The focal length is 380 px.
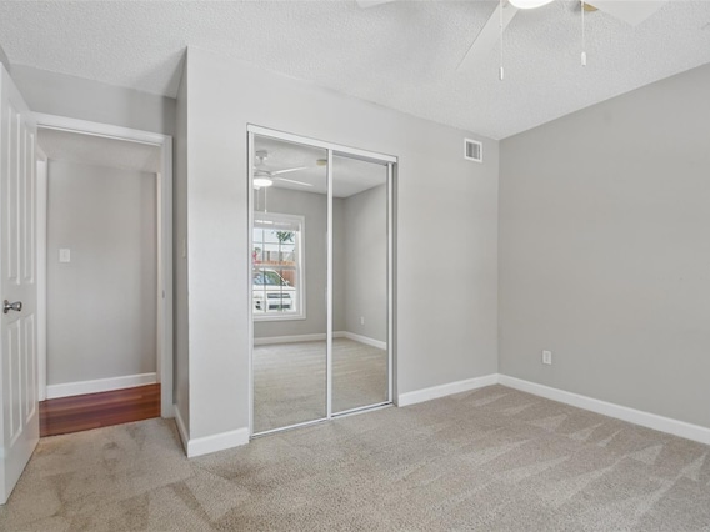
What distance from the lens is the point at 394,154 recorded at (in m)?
3.26

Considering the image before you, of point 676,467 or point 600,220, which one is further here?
point 600,220

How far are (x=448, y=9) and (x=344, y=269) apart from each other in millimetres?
1893

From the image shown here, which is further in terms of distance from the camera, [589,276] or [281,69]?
[589,276]

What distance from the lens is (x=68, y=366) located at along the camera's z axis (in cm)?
361

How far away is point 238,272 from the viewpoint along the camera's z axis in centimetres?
253

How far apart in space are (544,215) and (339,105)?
2.11 metres

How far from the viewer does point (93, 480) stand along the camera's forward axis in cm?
208

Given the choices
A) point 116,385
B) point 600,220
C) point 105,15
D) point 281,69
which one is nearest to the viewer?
point 105,15

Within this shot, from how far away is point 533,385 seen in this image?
3.57 m

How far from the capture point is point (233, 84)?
8.25 ft

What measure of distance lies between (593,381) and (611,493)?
1.37 metres

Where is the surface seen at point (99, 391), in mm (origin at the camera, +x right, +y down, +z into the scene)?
(-2463, 1211, 3678)

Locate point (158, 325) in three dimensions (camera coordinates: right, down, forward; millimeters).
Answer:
(-2045, 617, 3962)

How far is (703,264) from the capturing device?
8.43 ft

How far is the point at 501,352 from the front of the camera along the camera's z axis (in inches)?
153

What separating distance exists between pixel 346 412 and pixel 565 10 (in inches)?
117

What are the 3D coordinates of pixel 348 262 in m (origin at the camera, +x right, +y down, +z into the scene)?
(-0.06, -0.03, 3.19)

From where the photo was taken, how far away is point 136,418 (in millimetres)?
2970

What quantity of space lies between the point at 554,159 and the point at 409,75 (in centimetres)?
166

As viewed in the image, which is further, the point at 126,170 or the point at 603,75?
the point at 126,170

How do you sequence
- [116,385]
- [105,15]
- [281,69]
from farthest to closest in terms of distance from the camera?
[116,385] → [281,69] → [105,15]

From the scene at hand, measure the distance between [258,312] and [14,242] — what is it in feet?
4.64
